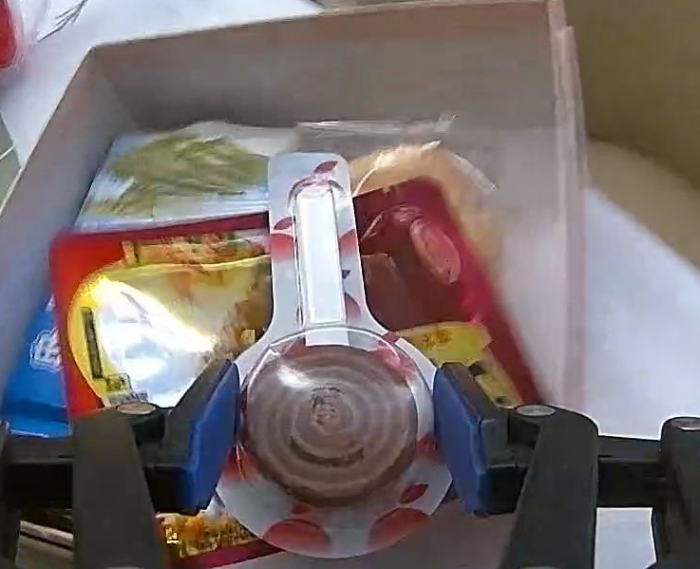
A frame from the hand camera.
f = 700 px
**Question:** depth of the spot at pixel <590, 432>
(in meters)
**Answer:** 0.091 m.

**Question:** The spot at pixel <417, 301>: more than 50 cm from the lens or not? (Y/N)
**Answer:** N.

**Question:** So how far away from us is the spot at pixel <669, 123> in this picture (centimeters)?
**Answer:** 53.3 cm.

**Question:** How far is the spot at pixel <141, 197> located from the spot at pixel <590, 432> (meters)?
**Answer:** 0.205 m.

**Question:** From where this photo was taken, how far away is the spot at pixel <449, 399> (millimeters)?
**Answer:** 119 mm.

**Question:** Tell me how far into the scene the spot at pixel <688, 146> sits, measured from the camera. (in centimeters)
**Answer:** 53.0 cm.

